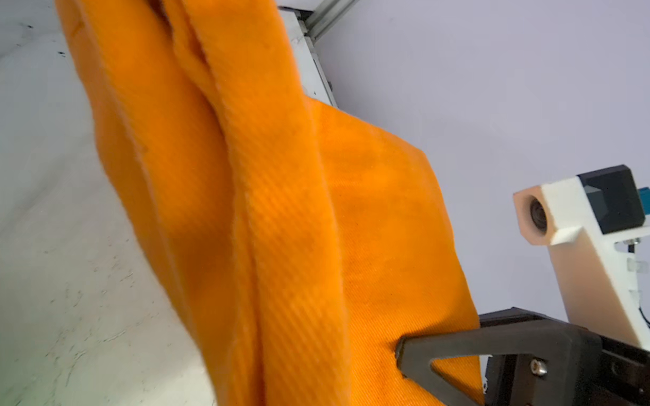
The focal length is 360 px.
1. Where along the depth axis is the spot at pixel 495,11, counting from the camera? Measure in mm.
493
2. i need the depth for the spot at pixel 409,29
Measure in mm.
563
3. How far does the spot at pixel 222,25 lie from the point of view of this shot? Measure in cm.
7.2
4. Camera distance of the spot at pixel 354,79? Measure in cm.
63.1
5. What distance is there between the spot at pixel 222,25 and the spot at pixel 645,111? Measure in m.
0.530
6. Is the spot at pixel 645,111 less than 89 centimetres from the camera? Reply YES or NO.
YES
